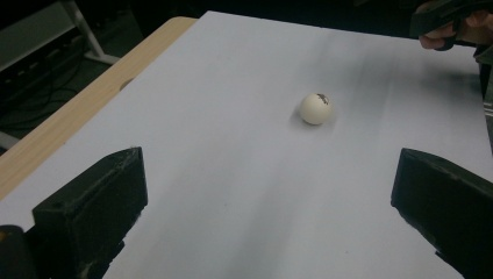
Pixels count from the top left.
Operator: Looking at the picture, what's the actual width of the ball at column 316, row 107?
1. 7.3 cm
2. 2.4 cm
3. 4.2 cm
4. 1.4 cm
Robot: 3.
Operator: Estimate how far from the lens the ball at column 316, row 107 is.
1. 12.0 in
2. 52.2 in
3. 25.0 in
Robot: 1.
